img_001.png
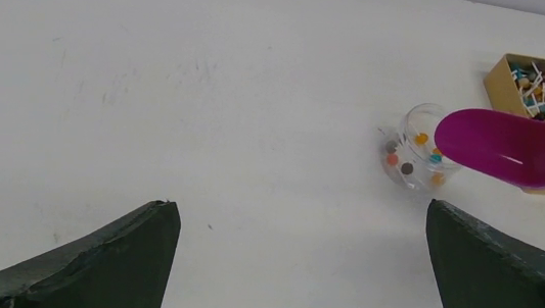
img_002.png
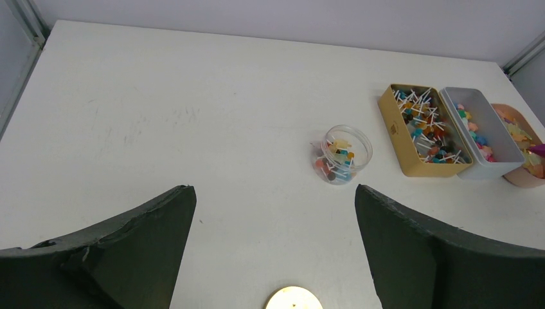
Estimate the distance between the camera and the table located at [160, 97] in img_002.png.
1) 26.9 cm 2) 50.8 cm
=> 2) 50.8 cm
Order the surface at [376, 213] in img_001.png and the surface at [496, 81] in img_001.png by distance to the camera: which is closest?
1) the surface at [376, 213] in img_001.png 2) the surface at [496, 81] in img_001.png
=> 1) the surface at [376, 213] in img_001.png
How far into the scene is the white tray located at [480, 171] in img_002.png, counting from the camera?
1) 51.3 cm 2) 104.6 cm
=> 1) 51.3 cm
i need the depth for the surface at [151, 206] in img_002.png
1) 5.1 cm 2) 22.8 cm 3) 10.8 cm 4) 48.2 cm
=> 3) 10.8 cm
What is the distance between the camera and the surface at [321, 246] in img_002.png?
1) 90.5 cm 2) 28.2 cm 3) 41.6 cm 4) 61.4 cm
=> 3) 41.6 cm
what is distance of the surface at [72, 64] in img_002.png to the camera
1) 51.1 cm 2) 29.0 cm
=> 1) 51.1 cm
